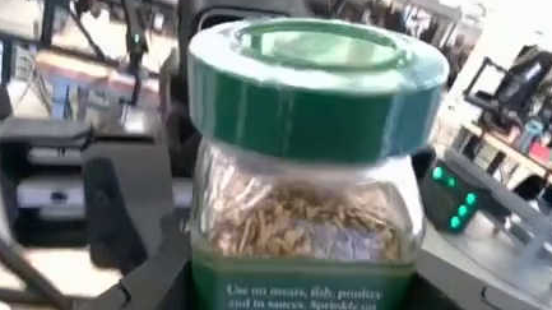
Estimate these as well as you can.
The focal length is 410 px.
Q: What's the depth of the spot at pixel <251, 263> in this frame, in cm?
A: 7.1 cm.
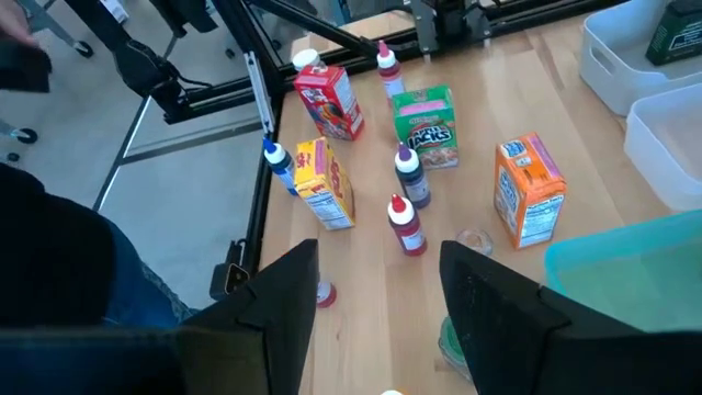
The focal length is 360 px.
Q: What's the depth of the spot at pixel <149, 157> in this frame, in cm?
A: 226.9 cm.
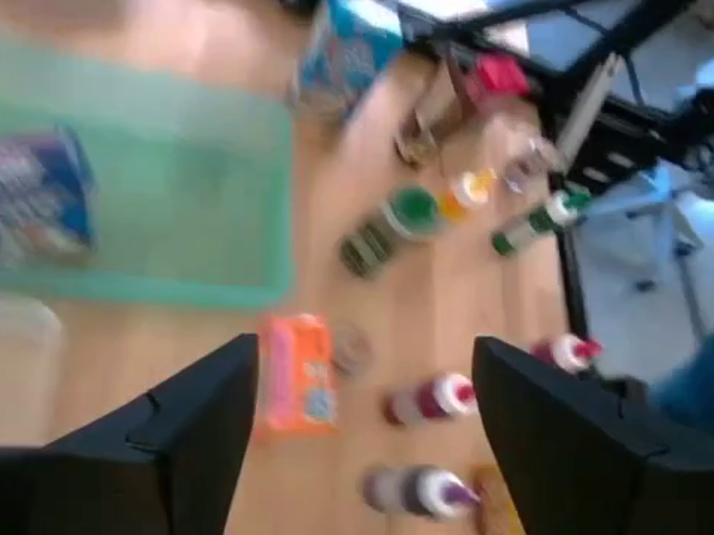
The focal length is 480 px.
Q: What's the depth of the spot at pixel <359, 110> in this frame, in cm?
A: 56.2 cm.
